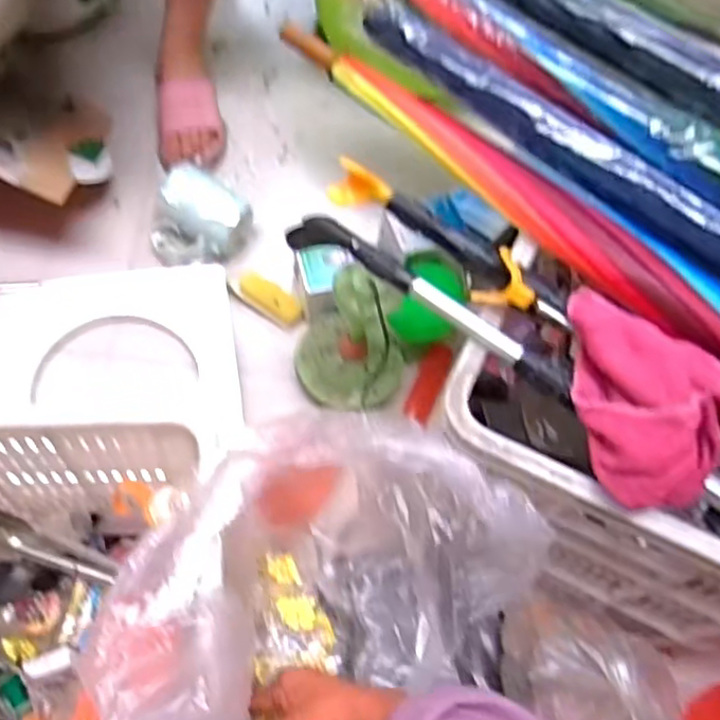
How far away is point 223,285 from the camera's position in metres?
0.872

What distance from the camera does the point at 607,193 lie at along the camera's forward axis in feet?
2.195

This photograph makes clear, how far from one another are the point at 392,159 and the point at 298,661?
2.450 ft

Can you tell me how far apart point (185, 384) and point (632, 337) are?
48.8 centimetres

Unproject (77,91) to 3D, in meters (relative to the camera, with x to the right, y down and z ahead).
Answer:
(-0.432, -0.396, 1.024)

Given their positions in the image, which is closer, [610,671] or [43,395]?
[610,671]

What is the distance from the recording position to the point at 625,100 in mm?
667

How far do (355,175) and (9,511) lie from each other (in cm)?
47.4

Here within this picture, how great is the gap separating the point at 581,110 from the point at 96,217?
63.4 cm

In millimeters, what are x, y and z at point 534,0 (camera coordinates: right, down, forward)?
(143, -313, 694)

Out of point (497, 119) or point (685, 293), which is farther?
point (497, 119)

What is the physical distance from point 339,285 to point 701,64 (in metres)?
0.344

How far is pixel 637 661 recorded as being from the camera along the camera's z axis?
2.118 feet

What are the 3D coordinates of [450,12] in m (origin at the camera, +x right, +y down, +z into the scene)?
(0.074, -0.326, 0.729)

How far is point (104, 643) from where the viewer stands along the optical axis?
0.377m

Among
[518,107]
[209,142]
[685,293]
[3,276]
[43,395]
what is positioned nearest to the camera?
[685,293]

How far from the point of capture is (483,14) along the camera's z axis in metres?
0.714

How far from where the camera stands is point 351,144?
42.99 inches

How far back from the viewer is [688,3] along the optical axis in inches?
48.72

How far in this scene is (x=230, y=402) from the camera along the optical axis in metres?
0.803

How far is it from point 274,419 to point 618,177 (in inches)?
17.13

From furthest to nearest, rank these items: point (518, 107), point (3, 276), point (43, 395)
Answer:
point (3, 276) > point (43, 395) > point (518, 107)

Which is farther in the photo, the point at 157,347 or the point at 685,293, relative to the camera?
the point at 157,347
